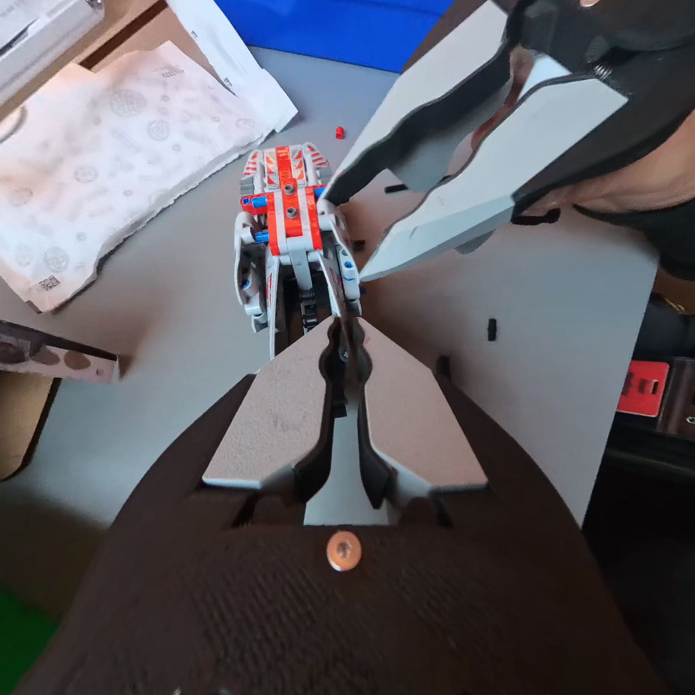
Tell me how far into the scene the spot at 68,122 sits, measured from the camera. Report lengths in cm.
25.5
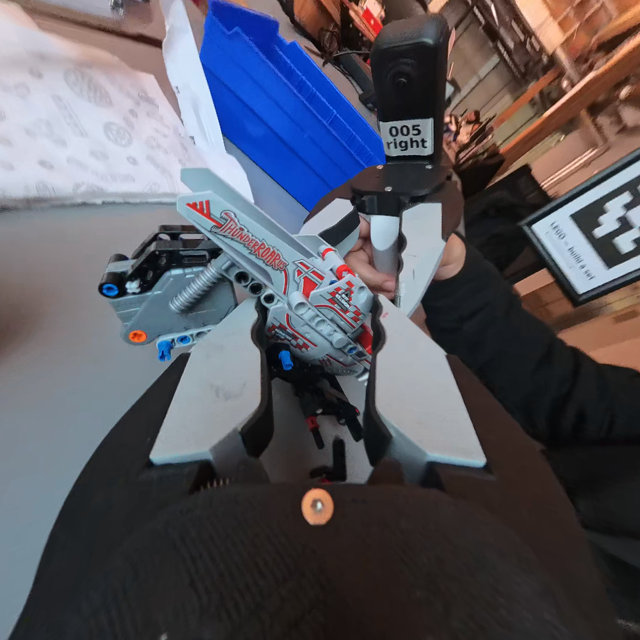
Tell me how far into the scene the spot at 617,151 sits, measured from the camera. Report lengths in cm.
420.9
